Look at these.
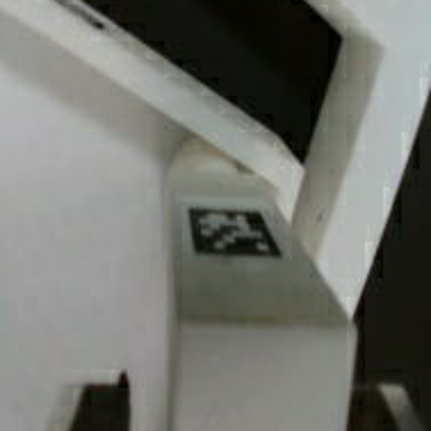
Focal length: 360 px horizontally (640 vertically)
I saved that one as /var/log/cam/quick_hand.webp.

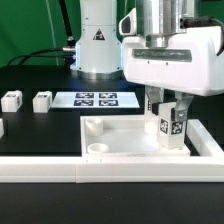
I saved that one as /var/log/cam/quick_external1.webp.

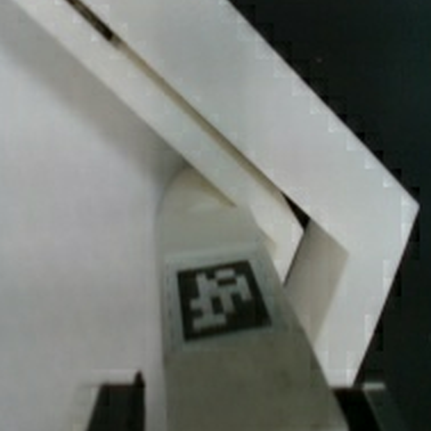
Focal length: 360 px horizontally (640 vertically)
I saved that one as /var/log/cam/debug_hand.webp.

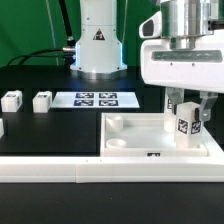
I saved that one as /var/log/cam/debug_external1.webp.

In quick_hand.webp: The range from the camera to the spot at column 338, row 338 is 2.7 in.
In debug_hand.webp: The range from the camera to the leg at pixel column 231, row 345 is 2.8 in.
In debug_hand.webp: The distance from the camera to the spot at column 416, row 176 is 6.4 in.
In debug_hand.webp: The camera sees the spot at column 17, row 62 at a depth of 4.8 in.
